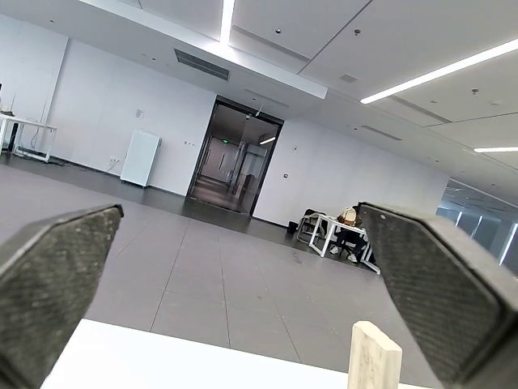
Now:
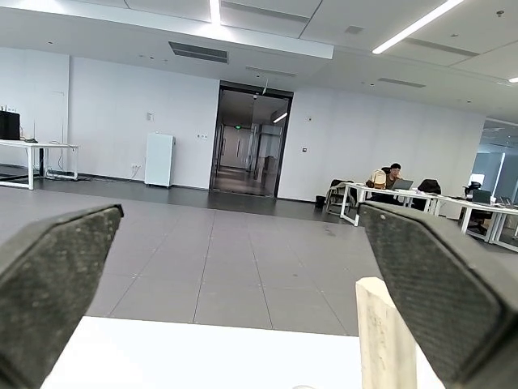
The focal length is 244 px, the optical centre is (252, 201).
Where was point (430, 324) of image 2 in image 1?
on the gripper
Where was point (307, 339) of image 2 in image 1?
[277, 363]
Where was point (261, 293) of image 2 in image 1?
[224, 312]
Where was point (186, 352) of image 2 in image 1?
[165, 363]
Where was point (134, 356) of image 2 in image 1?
[114, 362]
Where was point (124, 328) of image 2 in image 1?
[104, 332]
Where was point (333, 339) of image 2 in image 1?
[301, 367]
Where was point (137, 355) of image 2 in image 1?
[117, 361]
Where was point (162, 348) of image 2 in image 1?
[141, 357]
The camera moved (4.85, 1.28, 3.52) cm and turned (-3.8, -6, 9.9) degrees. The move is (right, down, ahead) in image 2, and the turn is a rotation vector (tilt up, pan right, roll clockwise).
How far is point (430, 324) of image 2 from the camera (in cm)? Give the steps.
Same point in image 1: it moves with the camera, so can't triangulate
Estimated depth ~ 6.1 cm
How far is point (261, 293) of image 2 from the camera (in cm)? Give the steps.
Same point in image 1: (224, 312)
Lens distortion: small
With the camera's turn undone = (224, 312) rotated by (3.8, 6, -9.9) degrees = (267, 294)
Disparity in x = 267 - 261 = 6 px, too small to triangulate
Estimated depth ~ 192.3 cm
